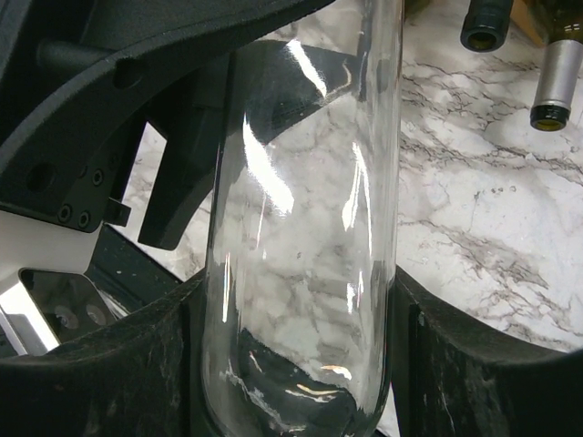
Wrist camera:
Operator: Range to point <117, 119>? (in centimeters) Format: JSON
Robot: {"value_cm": 11.4}
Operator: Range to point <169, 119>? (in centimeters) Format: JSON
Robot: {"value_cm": 15.8}
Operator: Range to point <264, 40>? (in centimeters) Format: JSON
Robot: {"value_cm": 12.3}
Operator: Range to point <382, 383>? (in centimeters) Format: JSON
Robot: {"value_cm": 11.8}
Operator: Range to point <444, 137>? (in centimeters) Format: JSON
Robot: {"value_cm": 40.2}
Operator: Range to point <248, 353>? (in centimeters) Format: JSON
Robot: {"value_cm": 11.5}
